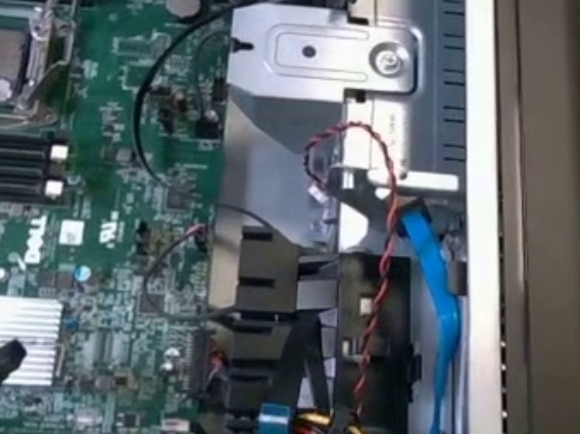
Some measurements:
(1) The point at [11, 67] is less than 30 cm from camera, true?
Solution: no
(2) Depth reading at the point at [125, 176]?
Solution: 38.3 cm
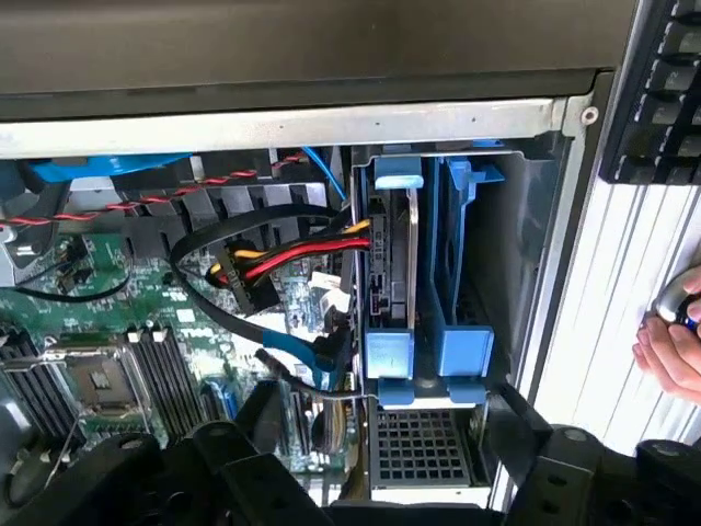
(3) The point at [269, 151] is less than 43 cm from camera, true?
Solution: yes
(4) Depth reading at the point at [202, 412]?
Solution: 40.5 cm
